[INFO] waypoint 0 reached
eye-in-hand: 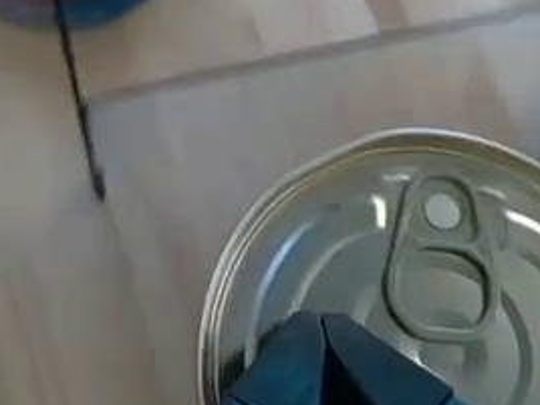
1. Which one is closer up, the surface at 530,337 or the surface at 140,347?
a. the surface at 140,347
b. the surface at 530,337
b. the surface at 530,337
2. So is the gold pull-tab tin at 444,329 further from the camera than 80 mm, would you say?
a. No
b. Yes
b. Yes
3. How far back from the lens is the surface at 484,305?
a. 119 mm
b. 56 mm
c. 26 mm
a. 119 mm
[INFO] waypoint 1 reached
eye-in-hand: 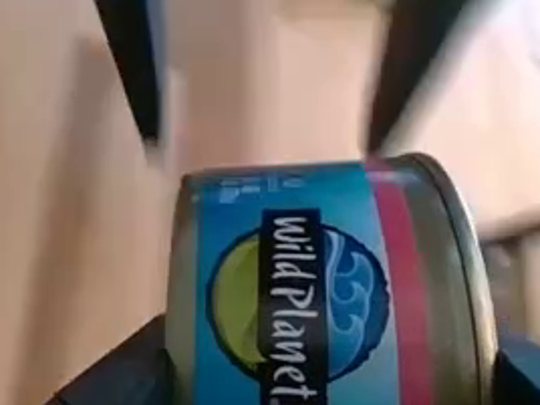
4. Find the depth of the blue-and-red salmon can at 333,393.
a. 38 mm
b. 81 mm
b. 81 mm
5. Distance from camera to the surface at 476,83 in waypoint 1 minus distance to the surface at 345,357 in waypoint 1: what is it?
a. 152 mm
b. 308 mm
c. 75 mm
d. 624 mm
b. 308 mm
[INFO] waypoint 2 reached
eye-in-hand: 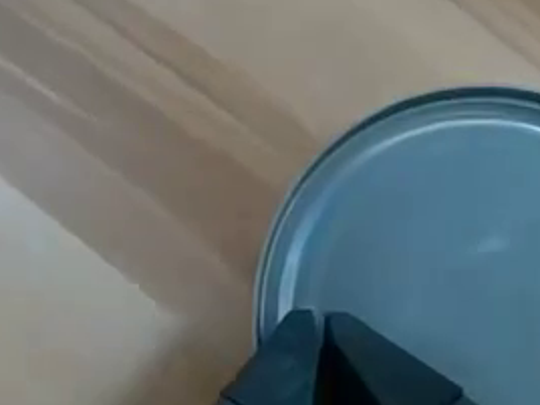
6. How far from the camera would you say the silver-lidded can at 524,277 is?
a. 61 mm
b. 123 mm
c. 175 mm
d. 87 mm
b. 123 mm
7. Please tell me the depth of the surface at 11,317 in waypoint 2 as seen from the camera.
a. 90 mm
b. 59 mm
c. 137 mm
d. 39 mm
c. 137 mm
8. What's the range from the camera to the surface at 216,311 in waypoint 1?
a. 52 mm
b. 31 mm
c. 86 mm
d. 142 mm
c. 86 mm
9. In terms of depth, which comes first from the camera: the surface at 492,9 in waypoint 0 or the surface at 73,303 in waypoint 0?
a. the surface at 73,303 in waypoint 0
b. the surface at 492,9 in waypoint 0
a. the surface at 73,303 in waypoint 0
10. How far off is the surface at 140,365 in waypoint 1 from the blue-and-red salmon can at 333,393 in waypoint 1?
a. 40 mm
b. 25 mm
b. 25 mm
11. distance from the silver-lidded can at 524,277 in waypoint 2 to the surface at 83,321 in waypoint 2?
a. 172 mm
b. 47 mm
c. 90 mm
c. 90 mm
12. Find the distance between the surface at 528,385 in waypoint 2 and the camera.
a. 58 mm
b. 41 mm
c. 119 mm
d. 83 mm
c. 119 mm
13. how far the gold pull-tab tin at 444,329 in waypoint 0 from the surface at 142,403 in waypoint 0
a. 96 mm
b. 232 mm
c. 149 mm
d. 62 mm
a. 96 mm
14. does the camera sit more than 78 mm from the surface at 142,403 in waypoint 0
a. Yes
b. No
a. Yes
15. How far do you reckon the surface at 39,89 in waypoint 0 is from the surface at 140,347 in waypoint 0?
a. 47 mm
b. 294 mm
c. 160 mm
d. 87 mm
d. 87 mm
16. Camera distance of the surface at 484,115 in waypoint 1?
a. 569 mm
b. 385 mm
b. 385 mm
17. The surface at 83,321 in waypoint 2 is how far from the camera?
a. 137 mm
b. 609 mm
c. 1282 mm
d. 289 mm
a. 137 mm
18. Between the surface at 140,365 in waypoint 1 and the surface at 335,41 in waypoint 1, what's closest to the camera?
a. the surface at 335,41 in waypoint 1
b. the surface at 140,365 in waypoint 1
b. the surface at 140,365 in waypoint 1
